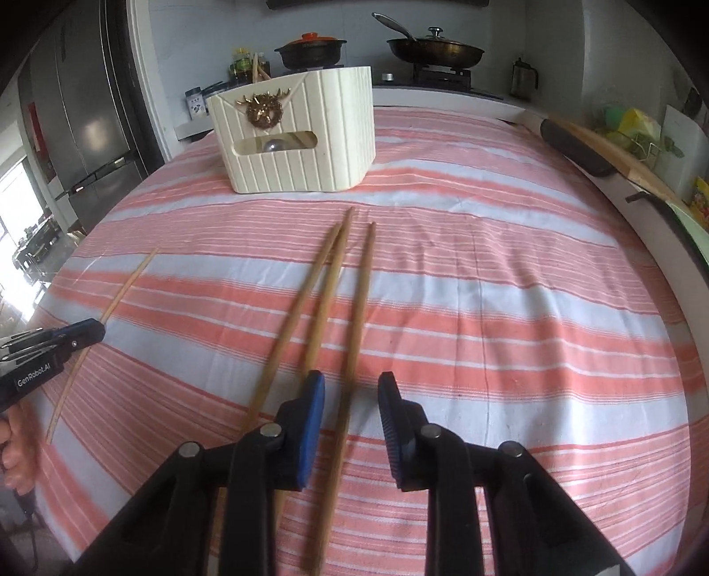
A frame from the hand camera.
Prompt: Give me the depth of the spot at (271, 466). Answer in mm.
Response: Roughly 64 mm

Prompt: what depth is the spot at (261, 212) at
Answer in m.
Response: Roughly 0.239 m

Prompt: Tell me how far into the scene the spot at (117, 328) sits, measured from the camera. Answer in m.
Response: Roughly 0.168 m

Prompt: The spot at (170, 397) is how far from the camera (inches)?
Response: Roughly 5.1 in

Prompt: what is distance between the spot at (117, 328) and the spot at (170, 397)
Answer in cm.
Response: Roughly 10.4 cm

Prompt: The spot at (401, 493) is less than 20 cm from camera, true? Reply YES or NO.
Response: YES

